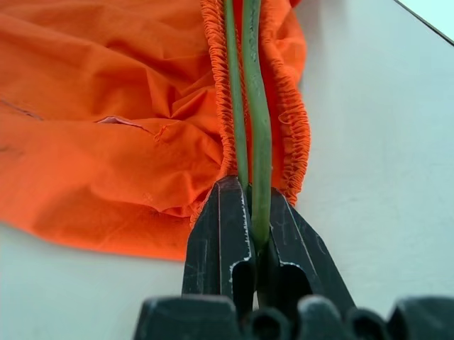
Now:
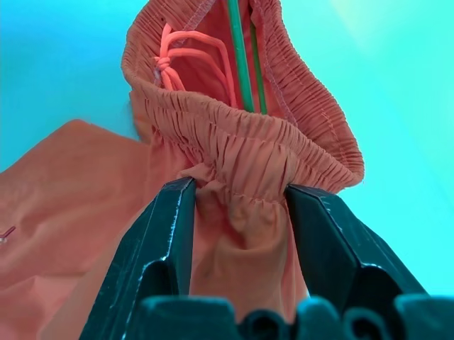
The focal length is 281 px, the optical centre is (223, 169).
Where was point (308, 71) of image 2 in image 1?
moved
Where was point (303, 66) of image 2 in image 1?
moved
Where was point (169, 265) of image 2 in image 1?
on the gripper
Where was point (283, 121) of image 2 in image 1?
moved
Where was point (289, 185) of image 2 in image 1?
moved
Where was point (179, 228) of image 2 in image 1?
on the gripper
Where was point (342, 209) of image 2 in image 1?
on the gripper
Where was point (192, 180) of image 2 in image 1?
on the gripper
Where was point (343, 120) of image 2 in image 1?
moved
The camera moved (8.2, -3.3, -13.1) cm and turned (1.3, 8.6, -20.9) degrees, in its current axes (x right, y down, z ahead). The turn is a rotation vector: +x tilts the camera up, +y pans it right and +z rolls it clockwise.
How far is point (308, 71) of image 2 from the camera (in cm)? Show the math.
Same point in image 1: it moved, so can't triangulate
Depth ≈ 13.7 cm
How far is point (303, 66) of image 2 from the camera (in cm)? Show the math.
Same point in image 1: it moved, so can't triangulate
Depth ≈ 13.6 cm
